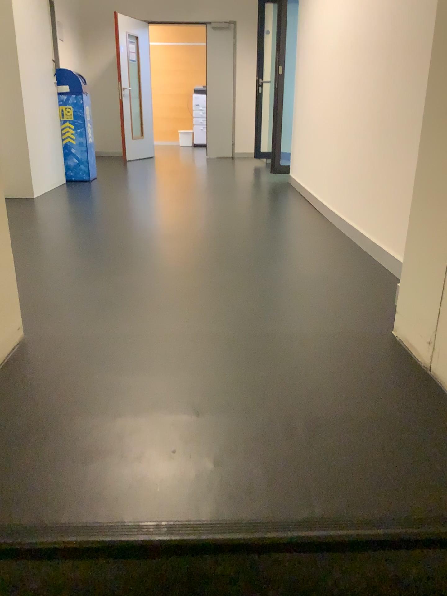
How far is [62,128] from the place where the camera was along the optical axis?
189 inches

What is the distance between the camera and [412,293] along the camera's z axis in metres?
1.53

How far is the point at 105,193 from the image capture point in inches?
177

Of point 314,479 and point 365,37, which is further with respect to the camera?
point 365,37

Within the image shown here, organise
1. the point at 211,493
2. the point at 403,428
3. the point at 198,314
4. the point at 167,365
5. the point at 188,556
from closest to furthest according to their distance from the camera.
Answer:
the point at 188,556 < the point at 211,493 < the point at 403,428 < the point at 167,365 < the point at 198,314

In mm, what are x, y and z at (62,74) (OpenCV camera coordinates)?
(-1546, -2101, 4797)

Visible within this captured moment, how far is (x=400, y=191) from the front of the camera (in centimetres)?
223

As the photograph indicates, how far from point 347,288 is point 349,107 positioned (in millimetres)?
1443

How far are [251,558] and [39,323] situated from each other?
1.14 meters

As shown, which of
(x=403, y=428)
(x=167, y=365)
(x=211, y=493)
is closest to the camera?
(x=211, y=493)

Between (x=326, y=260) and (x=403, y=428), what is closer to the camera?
(x=403, y=428)

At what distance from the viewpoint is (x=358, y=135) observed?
9.23 ft

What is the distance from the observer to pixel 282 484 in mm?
981

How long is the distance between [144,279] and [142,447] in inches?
47.0

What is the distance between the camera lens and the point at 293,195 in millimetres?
4383

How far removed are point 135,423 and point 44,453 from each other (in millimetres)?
209

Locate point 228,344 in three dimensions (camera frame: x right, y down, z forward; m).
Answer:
(0.02, 0.17, 1.58)

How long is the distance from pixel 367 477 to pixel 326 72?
127 inches

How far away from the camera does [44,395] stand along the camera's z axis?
129 cm

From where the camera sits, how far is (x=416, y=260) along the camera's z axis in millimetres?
1487

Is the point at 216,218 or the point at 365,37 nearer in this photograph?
the point at 365,37

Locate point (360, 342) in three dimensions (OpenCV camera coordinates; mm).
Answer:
(446, 164, 1599)

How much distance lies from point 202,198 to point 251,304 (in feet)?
8.12
